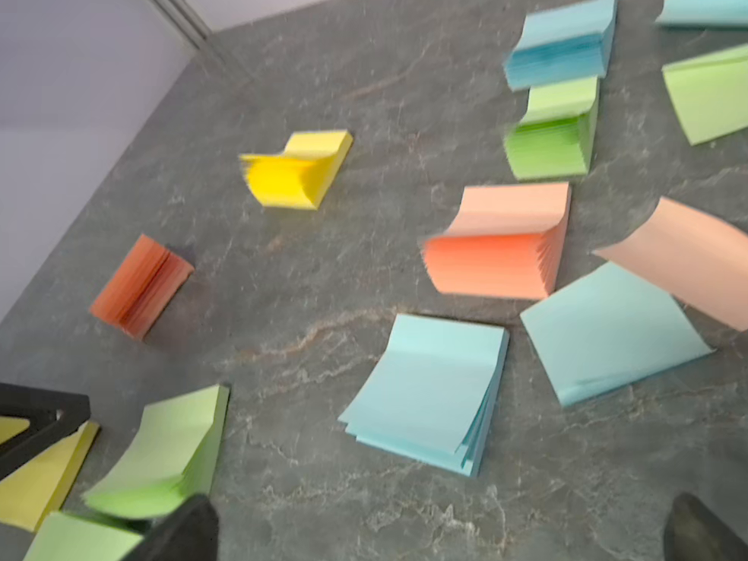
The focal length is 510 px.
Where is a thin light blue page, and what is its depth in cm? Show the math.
Pixel: (610, 331)
Endpoints: (540, 359), (674, 301)
Size in the image = √((674 − 540)² + (359 − 301)²) = 146 px
True size ≈ 7.6 cm
Distance from the camera = focal length × true size / size in the image = 510 × 7.6 / 146 = 26.5 cm
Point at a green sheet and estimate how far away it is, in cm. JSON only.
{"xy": [165, 467], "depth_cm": 34.5}
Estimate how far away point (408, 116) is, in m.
0.463
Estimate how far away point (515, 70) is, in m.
0.404
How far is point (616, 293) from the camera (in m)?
0.283
